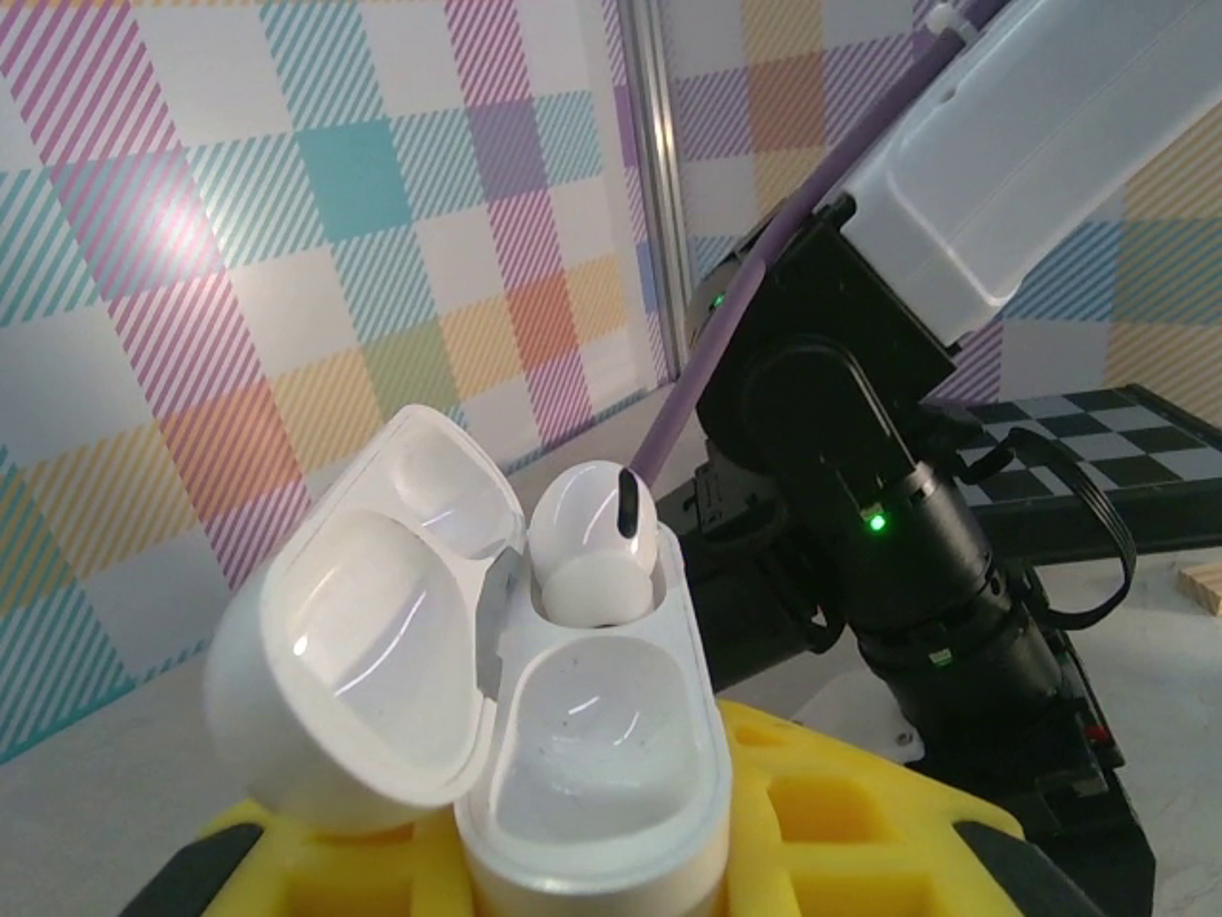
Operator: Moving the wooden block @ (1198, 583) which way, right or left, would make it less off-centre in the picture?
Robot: left
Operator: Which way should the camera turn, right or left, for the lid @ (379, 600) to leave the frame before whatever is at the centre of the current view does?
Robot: right
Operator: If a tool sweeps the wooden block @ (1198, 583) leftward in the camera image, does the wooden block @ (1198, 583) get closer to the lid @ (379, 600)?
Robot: yes
